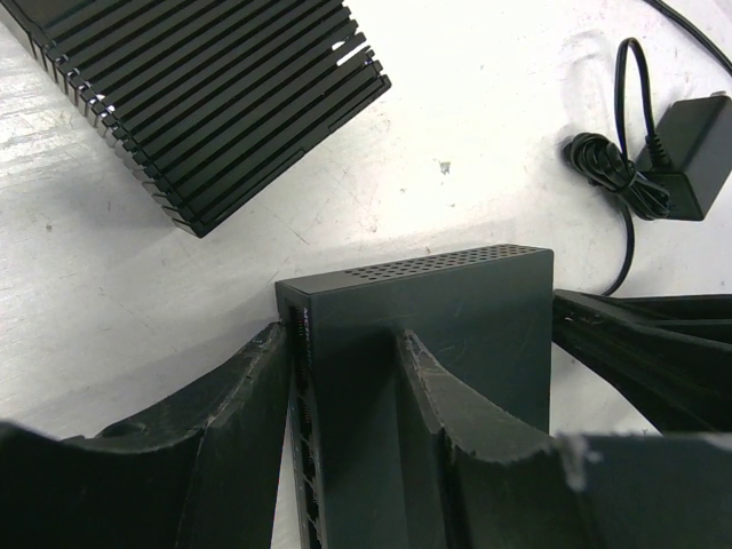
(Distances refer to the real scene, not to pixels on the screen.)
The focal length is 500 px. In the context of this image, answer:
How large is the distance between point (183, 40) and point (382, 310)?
0.281ft

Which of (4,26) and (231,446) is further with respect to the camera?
(4,26)

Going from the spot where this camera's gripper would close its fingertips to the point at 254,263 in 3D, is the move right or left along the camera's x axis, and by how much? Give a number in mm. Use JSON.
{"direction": "left", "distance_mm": 27}

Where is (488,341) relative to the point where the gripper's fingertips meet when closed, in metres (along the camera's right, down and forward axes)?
(0.049, 0.004, 0.021)

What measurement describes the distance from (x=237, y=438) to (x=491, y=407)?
0.146ft

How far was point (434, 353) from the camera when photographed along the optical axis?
6.26 inches

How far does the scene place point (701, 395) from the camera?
6.44 inches

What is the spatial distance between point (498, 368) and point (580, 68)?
5.30 inches

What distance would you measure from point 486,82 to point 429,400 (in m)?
0.140

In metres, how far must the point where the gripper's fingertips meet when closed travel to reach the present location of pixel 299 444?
0.037

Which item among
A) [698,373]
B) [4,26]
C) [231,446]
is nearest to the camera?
[231,446]

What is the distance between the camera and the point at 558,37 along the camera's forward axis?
0.663 feet

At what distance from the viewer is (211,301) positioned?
14.4cm

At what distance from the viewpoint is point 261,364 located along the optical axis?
10.9 cm

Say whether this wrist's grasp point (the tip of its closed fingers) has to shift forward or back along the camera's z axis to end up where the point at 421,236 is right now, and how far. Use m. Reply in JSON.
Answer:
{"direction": "forward", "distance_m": 0.032}

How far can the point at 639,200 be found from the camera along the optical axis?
221 millimetres

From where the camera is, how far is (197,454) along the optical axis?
2.57 inches

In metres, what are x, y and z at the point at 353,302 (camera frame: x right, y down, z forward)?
(-0.003, 0.008, 0.141)

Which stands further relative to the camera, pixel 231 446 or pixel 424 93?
pixel 424 93

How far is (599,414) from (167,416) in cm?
24.3

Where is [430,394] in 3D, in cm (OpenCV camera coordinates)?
(1.2, 2.2, 9.1)

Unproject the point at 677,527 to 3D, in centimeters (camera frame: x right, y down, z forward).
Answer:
(1.9, 1.5, 2.9)

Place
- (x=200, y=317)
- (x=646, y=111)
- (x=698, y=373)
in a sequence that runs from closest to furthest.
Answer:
(x=200, y=317) < (x=698, y=373) < (x=646, y=111)

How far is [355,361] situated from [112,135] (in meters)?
0.084

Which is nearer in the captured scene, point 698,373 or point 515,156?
point 698,373

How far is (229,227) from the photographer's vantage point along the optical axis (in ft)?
0.472

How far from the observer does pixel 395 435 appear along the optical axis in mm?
156
